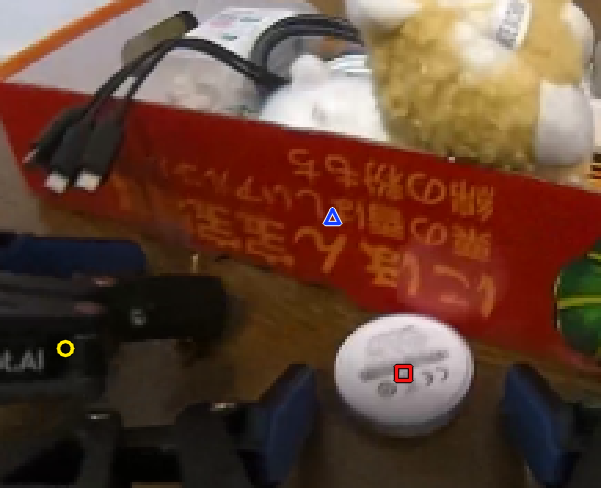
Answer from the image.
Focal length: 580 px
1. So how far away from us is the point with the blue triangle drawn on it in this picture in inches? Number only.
6.6
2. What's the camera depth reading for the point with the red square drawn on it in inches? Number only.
6.4
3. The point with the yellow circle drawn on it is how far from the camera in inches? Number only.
4.3
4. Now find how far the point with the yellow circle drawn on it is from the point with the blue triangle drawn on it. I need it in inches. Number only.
3.4
